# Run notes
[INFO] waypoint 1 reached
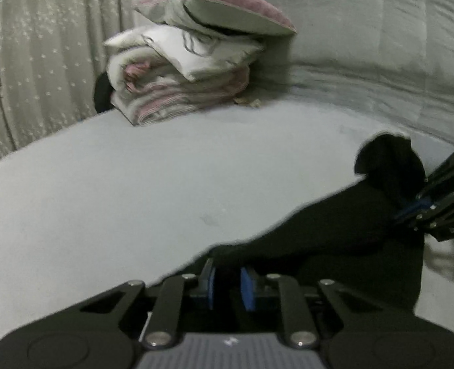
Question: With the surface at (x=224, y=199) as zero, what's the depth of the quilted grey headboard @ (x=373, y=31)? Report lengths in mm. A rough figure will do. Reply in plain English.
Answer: About 212 mm.

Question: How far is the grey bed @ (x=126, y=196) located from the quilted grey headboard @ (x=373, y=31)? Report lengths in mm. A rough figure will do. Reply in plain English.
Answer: Roughly 790 mm in a straight line.

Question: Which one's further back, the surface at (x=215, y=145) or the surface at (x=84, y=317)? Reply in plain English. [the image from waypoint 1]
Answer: I think the surface at (x=215, y=145).

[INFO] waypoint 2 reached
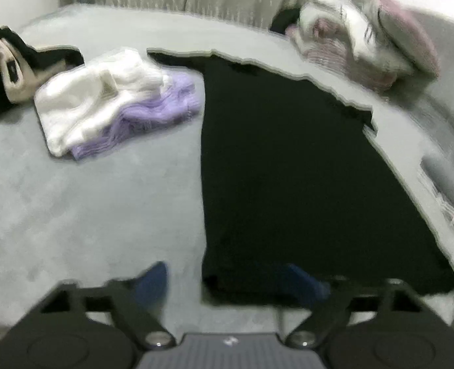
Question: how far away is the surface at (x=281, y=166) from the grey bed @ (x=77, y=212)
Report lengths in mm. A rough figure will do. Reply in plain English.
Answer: They're about 231 mm apart.

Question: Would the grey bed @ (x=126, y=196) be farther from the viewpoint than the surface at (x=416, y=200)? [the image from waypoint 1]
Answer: yep

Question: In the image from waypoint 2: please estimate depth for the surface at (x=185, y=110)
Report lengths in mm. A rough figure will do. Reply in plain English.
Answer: Roughly 306 mm from the viewpoint.

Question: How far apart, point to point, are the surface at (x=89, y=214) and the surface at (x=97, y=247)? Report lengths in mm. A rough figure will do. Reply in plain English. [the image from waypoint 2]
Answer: About 34 mm apart.

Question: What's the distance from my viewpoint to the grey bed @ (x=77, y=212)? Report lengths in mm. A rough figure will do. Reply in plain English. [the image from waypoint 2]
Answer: Approximately 180 mm.

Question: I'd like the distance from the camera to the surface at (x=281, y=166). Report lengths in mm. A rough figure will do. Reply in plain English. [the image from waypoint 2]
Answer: 298 mm.

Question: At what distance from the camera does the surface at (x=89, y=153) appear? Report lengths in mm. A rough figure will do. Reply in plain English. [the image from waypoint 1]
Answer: About 596 mm from the camera.

